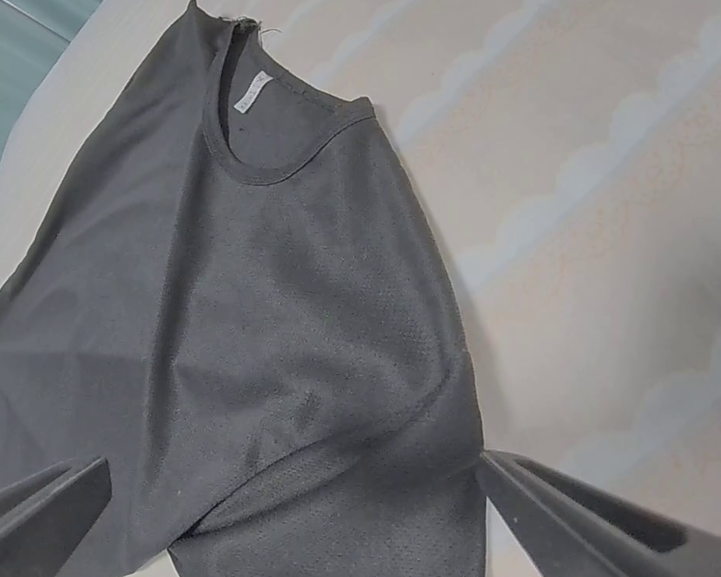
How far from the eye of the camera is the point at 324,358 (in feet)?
0.524

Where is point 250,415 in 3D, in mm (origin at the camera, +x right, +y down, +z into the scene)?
(-46, 56, 167)

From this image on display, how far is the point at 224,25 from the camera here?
0.928 ft

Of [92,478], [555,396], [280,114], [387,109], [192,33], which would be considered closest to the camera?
[92,478]

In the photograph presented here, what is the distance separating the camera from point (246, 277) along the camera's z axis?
0.651 ft

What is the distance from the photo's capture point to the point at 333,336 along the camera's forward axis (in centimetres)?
16.2

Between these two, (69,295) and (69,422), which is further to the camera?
(69,295)

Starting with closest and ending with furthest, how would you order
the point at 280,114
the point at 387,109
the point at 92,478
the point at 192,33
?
the point at 92,478, the point at 387,109, the point at 280,114, the point at 192,33

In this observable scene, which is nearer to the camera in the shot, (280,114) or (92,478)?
(92,478)

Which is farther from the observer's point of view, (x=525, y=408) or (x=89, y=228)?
(x=89, y=228)

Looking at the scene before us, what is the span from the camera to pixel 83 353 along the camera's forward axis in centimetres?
25.6

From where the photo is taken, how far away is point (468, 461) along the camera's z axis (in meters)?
0.126

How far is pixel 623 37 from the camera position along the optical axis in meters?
0.137

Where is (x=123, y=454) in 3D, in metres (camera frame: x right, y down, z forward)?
(-0.135, 0.101, 0.202)

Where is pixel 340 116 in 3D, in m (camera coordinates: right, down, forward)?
(-0.008, -0.087, 0.195)

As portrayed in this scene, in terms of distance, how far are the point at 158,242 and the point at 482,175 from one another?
206 mm

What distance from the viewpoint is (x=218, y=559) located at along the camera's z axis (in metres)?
0.147

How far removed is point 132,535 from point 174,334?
118 millimetres

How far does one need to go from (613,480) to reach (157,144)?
0.350 metres

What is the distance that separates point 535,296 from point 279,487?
116mm

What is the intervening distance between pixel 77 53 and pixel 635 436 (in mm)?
1199

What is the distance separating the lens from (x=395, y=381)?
0.142 m

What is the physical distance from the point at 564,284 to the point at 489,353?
3.4 centimetres
